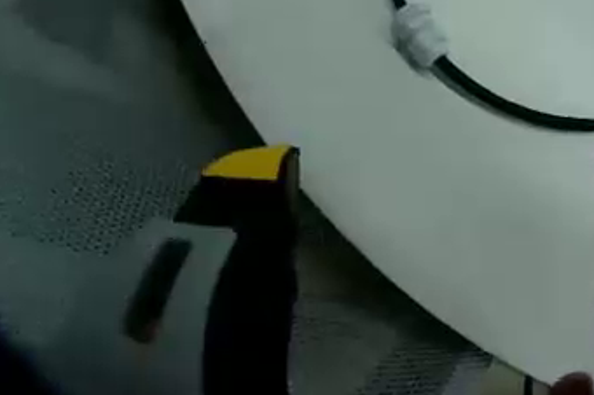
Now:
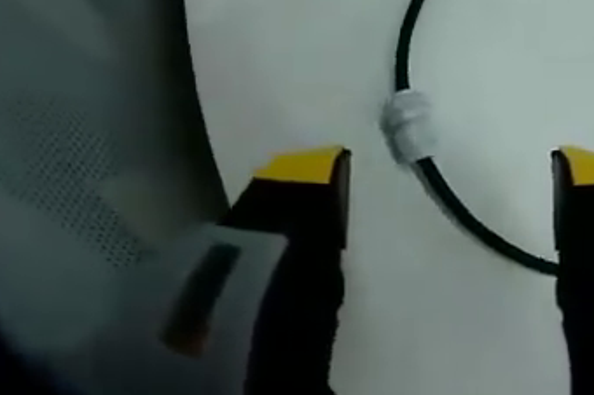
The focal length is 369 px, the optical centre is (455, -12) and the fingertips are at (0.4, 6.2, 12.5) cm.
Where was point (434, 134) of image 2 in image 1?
[441, 33]
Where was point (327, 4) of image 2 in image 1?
out of view
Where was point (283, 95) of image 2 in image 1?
[301, 50]
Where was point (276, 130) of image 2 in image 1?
[304, 82]
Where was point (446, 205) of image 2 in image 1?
[470, 93]
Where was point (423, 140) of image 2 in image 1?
[434, 41]
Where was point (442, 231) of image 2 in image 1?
[472, 116]
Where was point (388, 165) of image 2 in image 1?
[407, 74]
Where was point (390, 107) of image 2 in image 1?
[396, 25]
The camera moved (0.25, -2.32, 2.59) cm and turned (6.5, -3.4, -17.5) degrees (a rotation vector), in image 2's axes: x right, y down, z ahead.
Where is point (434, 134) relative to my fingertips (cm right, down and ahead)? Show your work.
Same point in image 1: (441, 33)
Lens distortion: too large to triangulate
Estimated depth ≈ 15.6 cm
Right of the camera ≈ -0.9 cm
Down from the camera ≈ 6.5 cm
Offset = (right, down, depth) − fingertips = (-0.9, 6.5, 15.6) − (0.4, 6.2, 12.5) = (-1.3, 0.3, 3.1) cm
Between the fingers? no
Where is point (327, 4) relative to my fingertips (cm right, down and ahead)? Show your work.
Same point in image 1: out of view, so can't triangulate
Estimated depth ≈ 20.6 cm
Right of the camera ≈ -7.5 cm
Down from the camera ≈ 0.9 cm
Offset = (right, down, depth) − fingertips = (-7.5, 0.9, 20.6) − (0.4, 6.2, 12.5) = (-7.9, -5.3, 8.1) cm
Between the fingers? no
